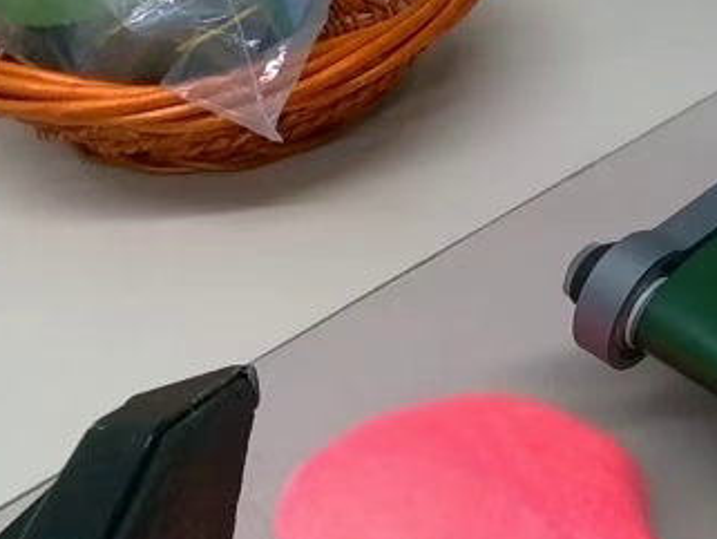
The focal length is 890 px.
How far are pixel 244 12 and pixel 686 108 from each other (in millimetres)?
213

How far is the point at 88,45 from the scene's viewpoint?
13.61 inches

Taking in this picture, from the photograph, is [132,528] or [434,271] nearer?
[132,528]

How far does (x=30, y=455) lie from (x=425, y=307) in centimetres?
14.4

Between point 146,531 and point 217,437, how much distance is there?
19 millimetres

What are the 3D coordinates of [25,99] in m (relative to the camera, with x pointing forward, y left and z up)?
(0.348, 0.122, 0.062)

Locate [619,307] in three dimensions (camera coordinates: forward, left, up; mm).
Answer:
(231, -70, -10)

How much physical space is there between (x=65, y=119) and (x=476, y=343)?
17.2cm

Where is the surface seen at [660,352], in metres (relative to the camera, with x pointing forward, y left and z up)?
(0.227, -0.080, -0.022)

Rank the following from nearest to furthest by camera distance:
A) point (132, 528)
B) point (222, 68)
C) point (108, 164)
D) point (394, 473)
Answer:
point (132, 528) < point (394, 473) < point (222, 68) < point (108, 164)

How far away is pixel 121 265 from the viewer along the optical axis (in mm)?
370

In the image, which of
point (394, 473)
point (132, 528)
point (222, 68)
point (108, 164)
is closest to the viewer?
point (132, 528)

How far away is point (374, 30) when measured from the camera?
14.50 inches

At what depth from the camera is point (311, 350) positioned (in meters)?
0.320

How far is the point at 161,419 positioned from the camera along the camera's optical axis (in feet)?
0.260

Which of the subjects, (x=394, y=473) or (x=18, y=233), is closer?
(x=394, y=473)

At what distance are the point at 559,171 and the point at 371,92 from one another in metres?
0.094

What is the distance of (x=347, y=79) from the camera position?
14.33 inches

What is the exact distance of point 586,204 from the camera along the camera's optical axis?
367 millimetres

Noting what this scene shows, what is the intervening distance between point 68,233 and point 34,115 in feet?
0.200

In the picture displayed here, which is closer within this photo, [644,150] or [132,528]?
[132,528]

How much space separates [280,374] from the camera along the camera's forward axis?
1.025 ft

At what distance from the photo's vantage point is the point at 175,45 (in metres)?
0.340
